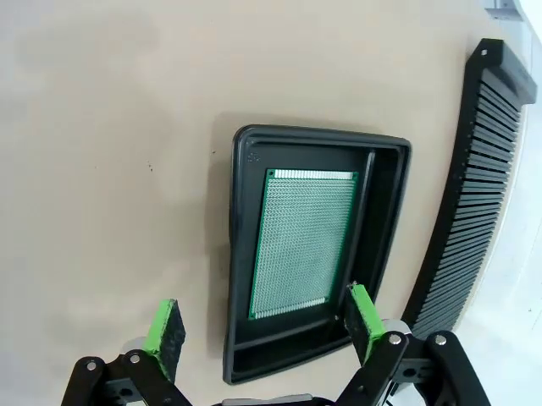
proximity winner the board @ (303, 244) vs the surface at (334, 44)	The surface at (334, 44)
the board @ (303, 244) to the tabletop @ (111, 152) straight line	146mm
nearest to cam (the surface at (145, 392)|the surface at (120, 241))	The surface at (145, 392)
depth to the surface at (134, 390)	88mm
